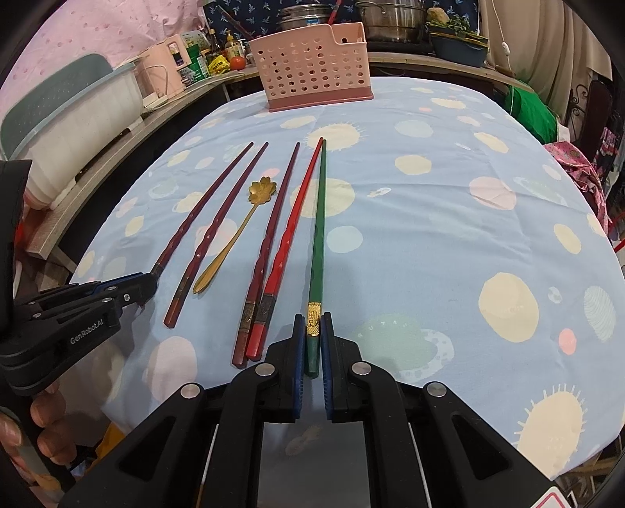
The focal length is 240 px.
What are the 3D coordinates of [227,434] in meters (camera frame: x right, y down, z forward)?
(-0.021, 0.042, 0.045)

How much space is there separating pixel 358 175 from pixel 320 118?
0.158 meters

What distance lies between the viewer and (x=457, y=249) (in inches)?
5.50

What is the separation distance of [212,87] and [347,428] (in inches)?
31.30

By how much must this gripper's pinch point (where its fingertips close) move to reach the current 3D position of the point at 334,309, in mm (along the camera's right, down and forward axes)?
(11, -10, 5)

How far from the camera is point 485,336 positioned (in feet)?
0.343

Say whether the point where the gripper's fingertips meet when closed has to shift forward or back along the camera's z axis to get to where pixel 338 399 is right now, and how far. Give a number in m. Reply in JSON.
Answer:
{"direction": "back", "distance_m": 0.065}

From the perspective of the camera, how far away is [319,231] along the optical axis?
16.7 centimetres

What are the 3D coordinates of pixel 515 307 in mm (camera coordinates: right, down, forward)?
(122, 27, 107)

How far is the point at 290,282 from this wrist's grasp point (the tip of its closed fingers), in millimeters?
36

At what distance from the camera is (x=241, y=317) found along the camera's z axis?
141 millimetres

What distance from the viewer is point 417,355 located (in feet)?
0.359

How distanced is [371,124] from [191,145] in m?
0.303

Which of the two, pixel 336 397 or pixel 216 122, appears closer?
pixel 336 397

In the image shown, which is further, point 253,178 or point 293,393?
point 253,178

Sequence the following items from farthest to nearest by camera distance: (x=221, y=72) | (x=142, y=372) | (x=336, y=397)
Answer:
(x=221, y=72)
(x=142, y=372)
(x=336, y=397)

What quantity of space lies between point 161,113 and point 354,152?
50.6 centimetres

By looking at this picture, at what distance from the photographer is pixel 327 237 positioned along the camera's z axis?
166 millimetres

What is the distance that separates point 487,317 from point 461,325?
1.9cm

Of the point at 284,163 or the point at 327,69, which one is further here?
the point at 327,69

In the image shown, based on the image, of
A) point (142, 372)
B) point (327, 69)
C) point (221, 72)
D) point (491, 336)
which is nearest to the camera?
point (491, 336)

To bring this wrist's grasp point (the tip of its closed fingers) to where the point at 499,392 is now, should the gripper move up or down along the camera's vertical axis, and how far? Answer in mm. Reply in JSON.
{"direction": "down", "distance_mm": 31}

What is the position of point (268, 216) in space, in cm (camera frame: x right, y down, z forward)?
(-3.7, -3.7, 19.1)

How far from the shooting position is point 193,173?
0.275 metres

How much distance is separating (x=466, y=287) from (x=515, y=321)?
1.59 inches

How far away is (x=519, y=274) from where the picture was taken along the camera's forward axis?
11.8 centimetres

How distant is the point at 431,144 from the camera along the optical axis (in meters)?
0.214
